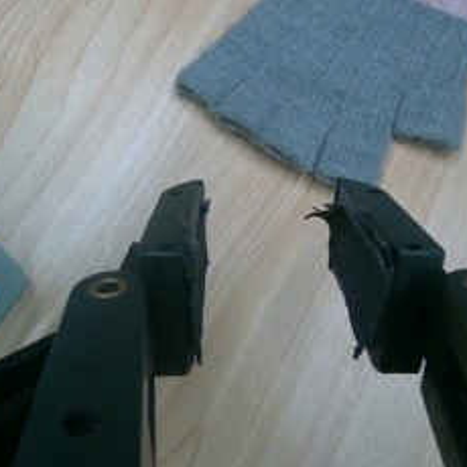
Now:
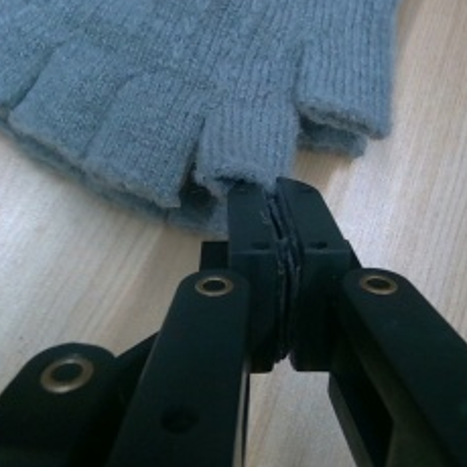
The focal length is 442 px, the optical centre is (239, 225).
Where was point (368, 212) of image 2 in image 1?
[462, 194]
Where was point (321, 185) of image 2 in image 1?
[422, 172]
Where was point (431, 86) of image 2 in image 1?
out of view
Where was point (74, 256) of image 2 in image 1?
[244, 195]
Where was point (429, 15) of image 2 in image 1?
out of view
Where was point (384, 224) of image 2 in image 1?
out of view
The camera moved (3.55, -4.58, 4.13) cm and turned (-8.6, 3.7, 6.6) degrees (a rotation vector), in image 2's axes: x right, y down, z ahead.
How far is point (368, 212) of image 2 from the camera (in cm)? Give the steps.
Match in image 1: (462, 194)
Lens distortion: small
With the camera's turn undone = (462, 194) rotated by (8.6, -3.7, -6.6) degrees = (424, 104)
Shift in y = 104 - 212 = -108 px
Pixels from centre = 104 - 225 = -121 px
Depth = (focal length * move down - pixels from centre * move ahead) / shift = (442 * (-4.58) - (-121) * 4.13) / (-108) = (-2024.36 - (-499.73)) / (-108) = -1524.63 / (-108) = 14.1 cm
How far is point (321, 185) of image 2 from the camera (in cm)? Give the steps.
Match in image 1: (422, 172)
Lens distortion: small
With the camera's turn undone = (422, 172) rotated by (8.6, -3.7, -6.6) degrees = (384, 86)
Shift in y = 86 - 185 = -99 px
Pixels from centre = 86 - 225 = -139 px
Depth = (focal length * move down - pixels from centre * move ahead) / shift = (442 * (-4.58) - (-139) * 4.13) / (-99) = (-2024.36 - (-574.07)) / (-99) = -1450.29 / (-99) = 14.6 cm
